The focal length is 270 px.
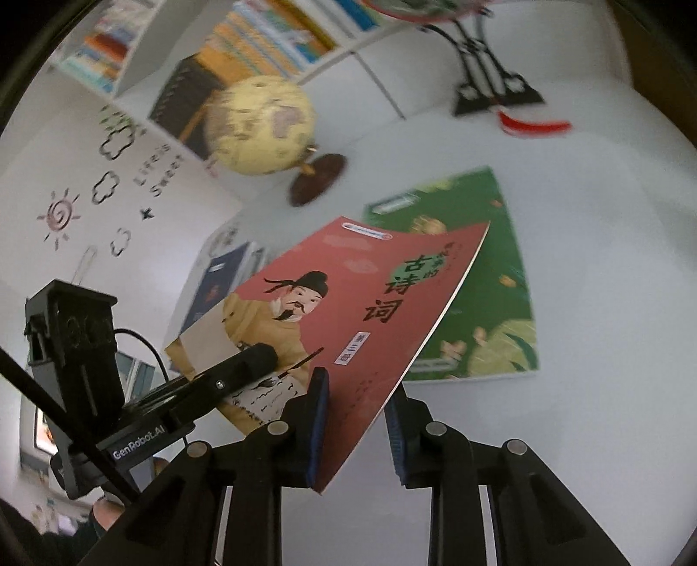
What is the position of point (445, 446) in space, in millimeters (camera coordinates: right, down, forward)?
(27, 40, 67)

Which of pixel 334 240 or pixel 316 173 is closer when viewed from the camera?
pixel 334 240

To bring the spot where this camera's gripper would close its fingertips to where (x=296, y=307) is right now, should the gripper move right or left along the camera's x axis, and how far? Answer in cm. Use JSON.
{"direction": "left", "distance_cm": 3.8}

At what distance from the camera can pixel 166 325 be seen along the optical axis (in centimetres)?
136.8

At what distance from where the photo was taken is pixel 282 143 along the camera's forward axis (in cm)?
33.8

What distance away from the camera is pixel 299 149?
37.6 centimetres

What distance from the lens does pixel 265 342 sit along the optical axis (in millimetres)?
160

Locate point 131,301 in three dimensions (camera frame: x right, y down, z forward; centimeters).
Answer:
(-130.8, -4.0, 118.9)

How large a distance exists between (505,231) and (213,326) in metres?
0.25

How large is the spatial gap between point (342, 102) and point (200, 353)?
49.8 cm

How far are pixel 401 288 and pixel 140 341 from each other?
5.594 ft

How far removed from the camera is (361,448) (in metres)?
0.20

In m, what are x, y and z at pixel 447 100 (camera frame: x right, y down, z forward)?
(0.174, -0.379, 0.357)

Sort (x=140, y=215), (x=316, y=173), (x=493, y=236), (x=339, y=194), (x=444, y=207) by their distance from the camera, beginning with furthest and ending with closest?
(x=140, y=215) > (x=316, y=173) > (x=339, y=194) > (x=444, y=207) > (x=493, y=236)

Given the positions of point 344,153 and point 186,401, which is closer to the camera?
point 186,401

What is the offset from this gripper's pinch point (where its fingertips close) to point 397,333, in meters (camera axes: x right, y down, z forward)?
(0.021, -0.024, -0.001)

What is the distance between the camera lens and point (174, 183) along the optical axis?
1.43 meters

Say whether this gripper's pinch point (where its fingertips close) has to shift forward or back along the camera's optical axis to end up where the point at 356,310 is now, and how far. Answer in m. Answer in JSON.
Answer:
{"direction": "forward", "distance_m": 0.027}

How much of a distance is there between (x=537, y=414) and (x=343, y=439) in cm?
13.3

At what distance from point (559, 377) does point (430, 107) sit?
487 mm

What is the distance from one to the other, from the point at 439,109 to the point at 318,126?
0.25 meters

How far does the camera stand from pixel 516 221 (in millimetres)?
202

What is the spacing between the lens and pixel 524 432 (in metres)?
0.14

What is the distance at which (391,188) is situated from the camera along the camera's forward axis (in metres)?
0.33

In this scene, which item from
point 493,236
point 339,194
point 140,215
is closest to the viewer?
point 493,236

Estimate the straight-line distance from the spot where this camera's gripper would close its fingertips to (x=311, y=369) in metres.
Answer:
0.02
